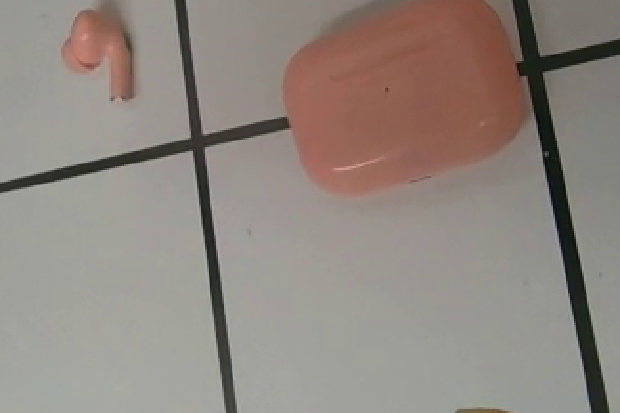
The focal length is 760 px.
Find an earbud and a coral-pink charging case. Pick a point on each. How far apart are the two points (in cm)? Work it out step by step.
Earbud: at (98, 41), depth ≈ 24.5 cm
Coral-pink charging case: at (404, 98), depth ≈ 18.8 cm
Offset across the image ≈ 8.9 cm
Depth offset = 24.5 − 18.8 = 5.7 cm
Distance = √(offset across the image² + depth offset²) = √(8.9² + 5.7²) = 10.6 cm
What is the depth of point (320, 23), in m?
0.222
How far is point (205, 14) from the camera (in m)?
0.239
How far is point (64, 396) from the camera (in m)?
0.252
